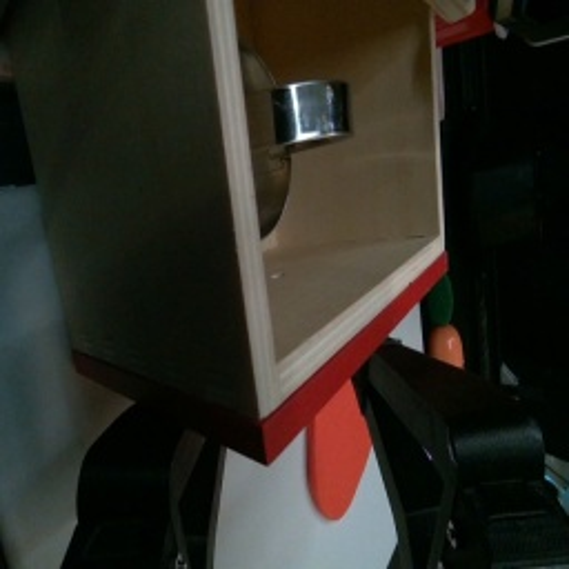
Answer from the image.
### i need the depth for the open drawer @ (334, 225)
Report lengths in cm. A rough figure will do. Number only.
15

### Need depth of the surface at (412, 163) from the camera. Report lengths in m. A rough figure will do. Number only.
0.13

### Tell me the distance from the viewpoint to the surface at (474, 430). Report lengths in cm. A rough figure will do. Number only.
7

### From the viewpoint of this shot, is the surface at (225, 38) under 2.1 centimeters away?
No

